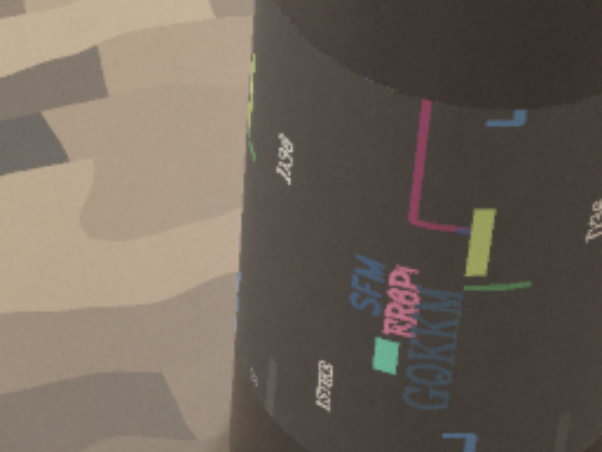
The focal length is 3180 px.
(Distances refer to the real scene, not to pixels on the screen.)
Going straight from the spot at pixel (584,375) to the spot at pixel (291,263) covers 7 centimetres.
The depth of the spot at pixel (279,52) is 61 centimetres.
Ranking the spot at pixel (219,59) and the spot at pixel (385,305) by depth, the farther comes out as the spot at pixel (219,59).
Along the camera's viewing axis, the spot at pixel (211,368) is 75 centimetres out.
Along the camera's viewing axis, the spot at pixel (291,263) is 65 centimetres out.
Judging by eye, the spot at pixel (247,300) is 68 centimetres from the camera.
From the lens, the spot at pixel (584,375) is about 66 centimetres away.
